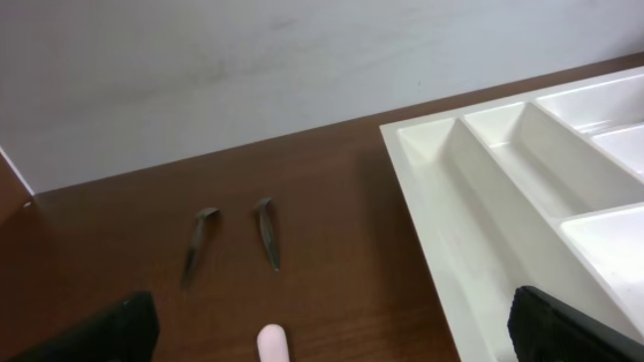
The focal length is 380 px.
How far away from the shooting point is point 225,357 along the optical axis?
0.294 metres

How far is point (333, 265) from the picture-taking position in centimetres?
34.8

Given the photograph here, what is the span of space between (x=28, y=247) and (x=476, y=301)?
1.884 feet

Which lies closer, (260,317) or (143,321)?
(143,321)

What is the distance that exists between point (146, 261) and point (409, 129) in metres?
0.335

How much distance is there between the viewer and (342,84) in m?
0.588

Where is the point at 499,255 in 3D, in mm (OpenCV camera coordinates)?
(150, 63, 310)

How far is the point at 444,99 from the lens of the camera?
0.597 meters

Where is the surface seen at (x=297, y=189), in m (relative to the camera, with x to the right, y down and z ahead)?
(-0.030, 0.011, 0.476)

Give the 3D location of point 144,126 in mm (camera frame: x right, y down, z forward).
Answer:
(-287, -89, 614)

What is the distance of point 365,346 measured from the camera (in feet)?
0.888

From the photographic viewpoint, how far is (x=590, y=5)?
53.7cm

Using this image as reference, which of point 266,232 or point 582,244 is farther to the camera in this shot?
point 266,232

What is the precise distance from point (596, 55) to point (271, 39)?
0.513 meters

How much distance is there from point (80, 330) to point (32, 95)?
0.672 m

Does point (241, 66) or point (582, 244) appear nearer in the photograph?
point (582, 244)

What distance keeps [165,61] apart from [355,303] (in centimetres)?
46.2

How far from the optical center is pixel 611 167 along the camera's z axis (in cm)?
29.8

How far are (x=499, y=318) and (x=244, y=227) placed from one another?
278 mm

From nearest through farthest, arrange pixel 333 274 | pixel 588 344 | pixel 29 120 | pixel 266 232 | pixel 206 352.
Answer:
pixel 588 344 < pixel 206 352 < pixel 333 274 < pixel 266 232 < pixel 29 120

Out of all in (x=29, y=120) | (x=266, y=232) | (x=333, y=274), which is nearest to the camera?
(x=333, y=274)

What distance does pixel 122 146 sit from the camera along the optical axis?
0.631 meters

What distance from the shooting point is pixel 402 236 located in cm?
35.5
